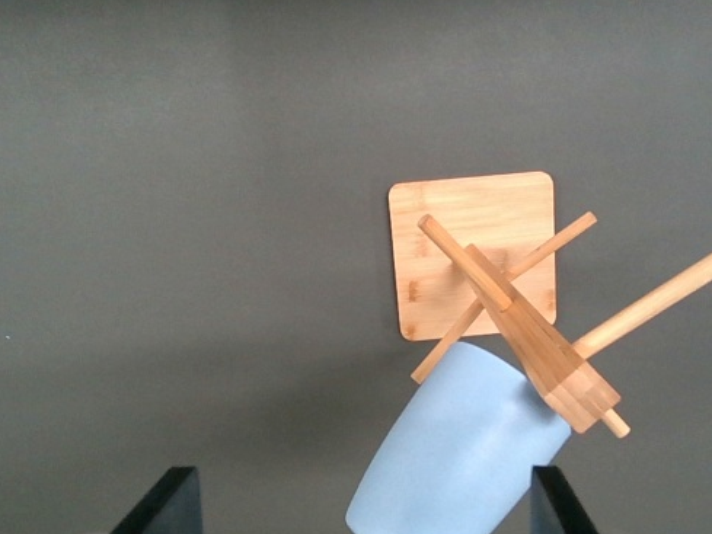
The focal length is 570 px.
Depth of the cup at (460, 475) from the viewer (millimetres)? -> 253 mm
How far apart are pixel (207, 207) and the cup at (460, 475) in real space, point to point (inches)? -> 16 in
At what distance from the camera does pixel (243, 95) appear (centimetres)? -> 55 cm
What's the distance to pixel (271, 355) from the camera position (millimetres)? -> 598 mm
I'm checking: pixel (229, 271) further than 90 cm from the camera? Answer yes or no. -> no
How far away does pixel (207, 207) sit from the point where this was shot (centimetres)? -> 57 cm
